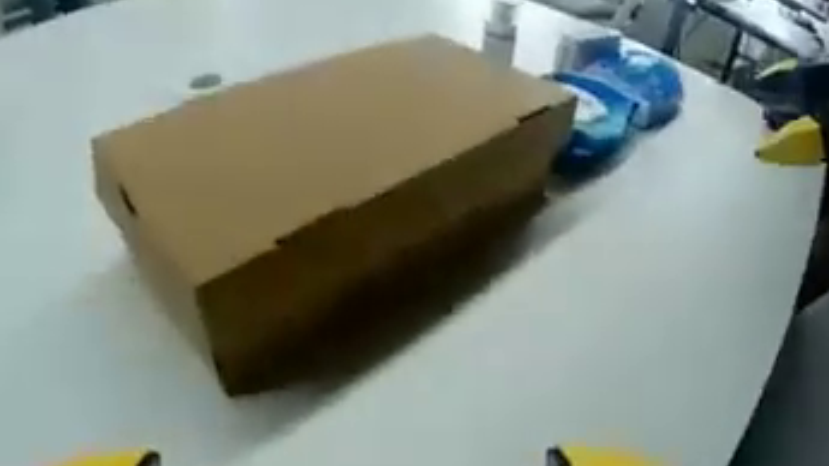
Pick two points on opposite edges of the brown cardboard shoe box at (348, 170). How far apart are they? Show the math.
Physical size ~ 17.2 cm
Endpoints: (289, 70), (419, 289)
Apparent size = sqrt((419 - 289)**2 + (289 - 70)**2) = 255 px
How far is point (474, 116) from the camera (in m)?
0.304
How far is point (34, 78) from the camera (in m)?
0.607
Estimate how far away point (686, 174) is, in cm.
43.7
